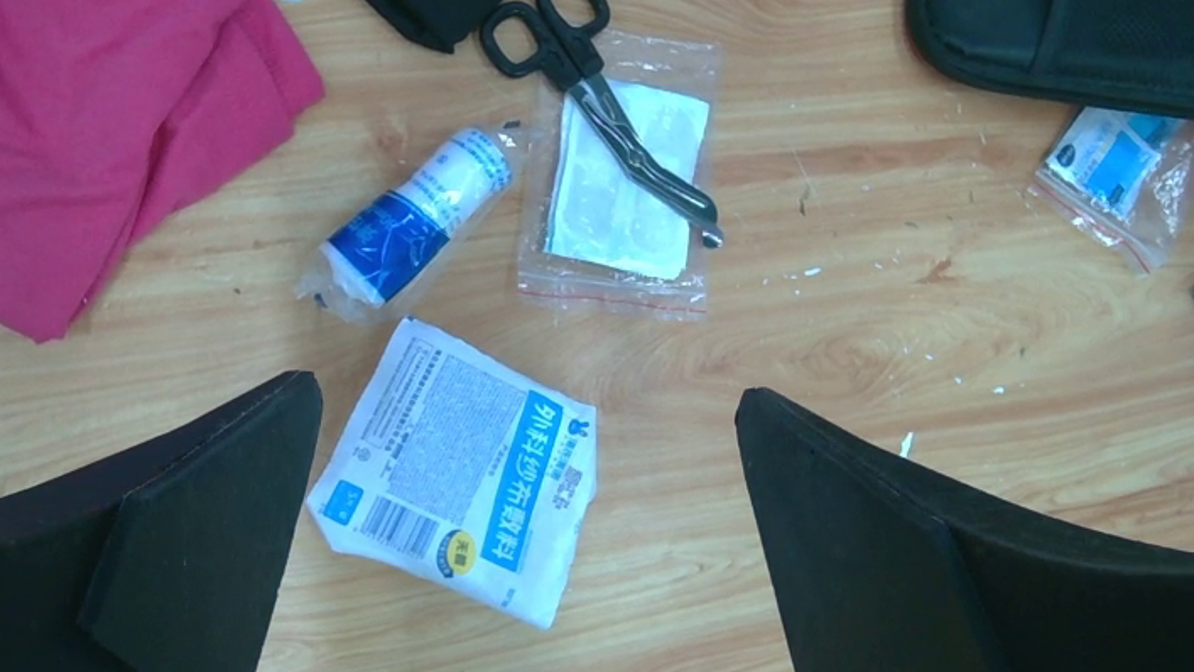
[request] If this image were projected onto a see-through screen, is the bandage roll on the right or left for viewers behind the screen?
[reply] Right
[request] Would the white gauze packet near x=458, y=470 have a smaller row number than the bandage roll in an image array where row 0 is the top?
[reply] No
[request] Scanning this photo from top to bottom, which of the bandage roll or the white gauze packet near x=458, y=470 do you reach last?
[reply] The white gauze packet
